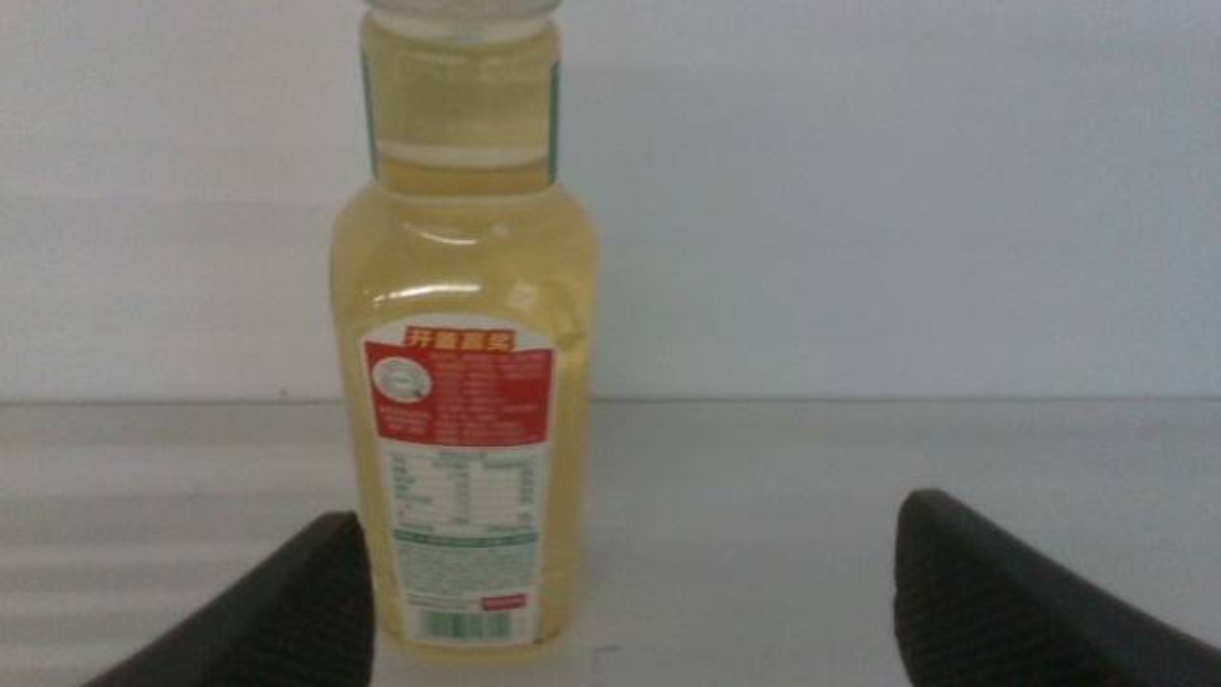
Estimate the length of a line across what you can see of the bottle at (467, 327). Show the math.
Physical size ≈ 5.7 cm
Edges: (336, 327), (590, 327)
Size in the image = 590 - 336 = 254 px
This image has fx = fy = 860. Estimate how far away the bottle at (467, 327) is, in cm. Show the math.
Distance from the camera = focal length · physical size / size in the image = 860 · 5.7 / 254 = 19.3 cm
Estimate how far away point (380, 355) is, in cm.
19.0
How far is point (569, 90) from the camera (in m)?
0.291
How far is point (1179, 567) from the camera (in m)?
0.316
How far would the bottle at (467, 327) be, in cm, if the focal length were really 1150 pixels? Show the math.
Distance from the camera = focal length · physical size / size in the image = 1150 · 5.7 / 254 = 25.8 cm
